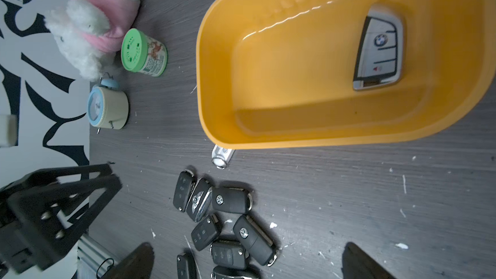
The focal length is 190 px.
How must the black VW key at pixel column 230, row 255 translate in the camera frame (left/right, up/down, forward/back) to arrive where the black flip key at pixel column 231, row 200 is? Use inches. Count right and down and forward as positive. +0.1, -2.9, +0.0
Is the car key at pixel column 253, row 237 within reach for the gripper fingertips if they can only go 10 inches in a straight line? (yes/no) yes
